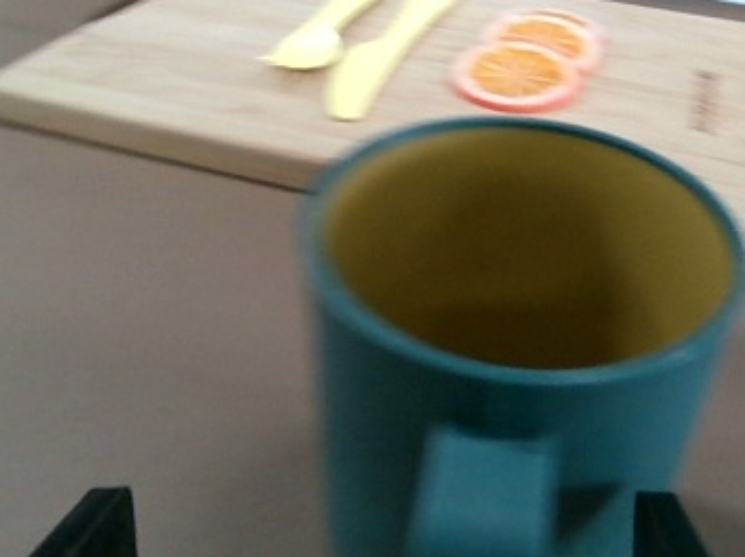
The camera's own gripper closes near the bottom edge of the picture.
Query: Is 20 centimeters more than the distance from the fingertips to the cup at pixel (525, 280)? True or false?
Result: True.
